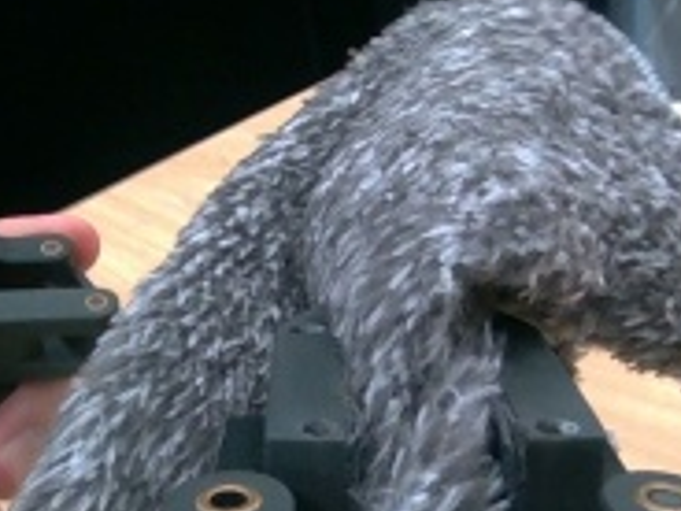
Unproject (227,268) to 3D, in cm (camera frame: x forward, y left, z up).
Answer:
(11.1, 1.5, -0.2)

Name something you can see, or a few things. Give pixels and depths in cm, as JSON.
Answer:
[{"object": "grey fuzzy cloth", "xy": [516, 194], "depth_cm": 9.0}]

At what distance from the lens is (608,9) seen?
1.456 meters

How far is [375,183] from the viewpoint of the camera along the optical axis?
100mm

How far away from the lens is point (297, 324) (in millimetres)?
95

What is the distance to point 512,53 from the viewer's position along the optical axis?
0.414 feet

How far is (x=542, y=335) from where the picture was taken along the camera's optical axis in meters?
0.092

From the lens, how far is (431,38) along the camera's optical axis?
0.447 feet

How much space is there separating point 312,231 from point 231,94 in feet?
4.066

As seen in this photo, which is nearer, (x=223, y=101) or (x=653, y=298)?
(x=653, y=298)

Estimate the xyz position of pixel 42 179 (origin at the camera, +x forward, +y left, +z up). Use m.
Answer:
(1.081, 0.397, 0.100)

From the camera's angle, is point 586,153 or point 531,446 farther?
point 586,153

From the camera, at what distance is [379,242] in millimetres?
93

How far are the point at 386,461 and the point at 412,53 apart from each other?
76mm

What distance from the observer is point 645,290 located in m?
0.098

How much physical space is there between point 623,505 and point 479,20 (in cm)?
9.5

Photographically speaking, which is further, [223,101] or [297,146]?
[223,101]
